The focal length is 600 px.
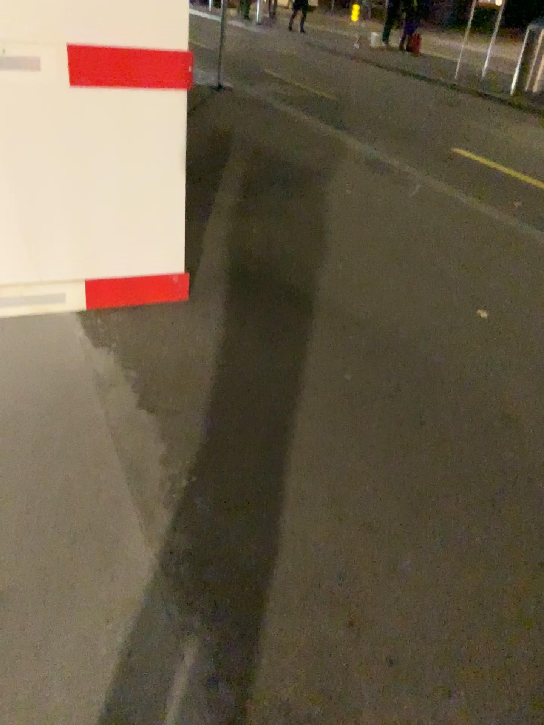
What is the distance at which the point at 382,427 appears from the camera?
2.28 m

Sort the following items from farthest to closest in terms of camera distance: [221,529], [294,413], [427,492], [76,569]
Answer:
[294,413] → [427,492] → [221,529] → [76,569]

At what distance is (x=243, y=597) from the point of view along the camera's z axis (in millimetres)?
1566

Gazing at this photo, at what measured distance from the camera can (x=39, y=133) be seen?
7.79 ft

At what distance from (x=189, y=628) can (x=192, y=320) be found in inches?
61.1

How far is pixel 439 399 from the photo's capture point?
2.47 m

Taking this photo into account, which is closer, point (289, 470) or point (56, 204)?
point (289, 470)

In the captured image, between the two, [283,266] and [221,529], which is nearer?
[221,529]

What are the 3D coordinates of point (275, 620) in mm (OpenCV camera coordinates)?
(10, 675, 1520)

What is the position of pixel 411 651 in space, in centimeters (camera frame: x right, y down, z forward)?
(35, 74, 149)

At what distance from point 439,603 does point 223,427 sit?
92cm

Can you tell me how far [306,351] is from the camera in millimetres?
2652

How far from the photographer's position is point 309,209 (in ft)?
15.0

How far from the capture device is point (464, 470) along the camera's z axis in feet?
6.96

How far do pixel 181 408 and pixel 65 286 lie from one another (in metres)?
0.95

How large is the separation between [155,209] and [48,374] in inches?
37.5

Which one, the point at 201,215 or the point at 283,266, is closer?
the point at 283,266

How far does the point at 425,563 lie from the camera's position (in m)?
1.74

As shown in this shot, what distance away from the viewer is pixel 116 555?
1.63 m

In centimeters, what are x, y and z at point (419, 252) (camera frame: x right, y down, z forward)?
(101, -70, 406)

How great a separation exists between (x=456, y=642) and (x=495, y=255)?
3.21 m

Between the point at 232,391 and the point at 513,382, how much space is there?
1.27m

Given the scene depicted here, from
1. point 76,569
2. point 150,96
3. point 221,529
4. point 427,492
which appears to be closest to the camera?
point 76,569
